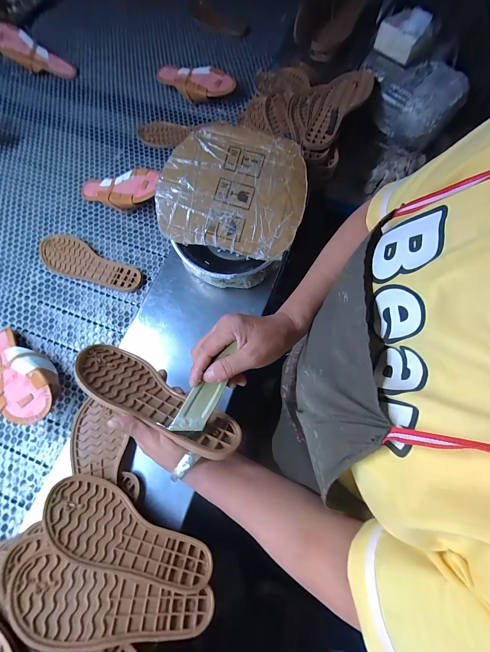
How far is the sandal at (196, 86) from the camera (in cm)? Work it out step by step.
Endpoints: (158, 80), (236, 82)
Real span: about 21.4 cm
Apparent span = sqrt((236 - 158)^2 + (82 - 80)^2) = 78 px
Focal length: about 260 px
Depth = focal length * real span / apparent span = 260 * 21.4 / 78 = 71.3 cm
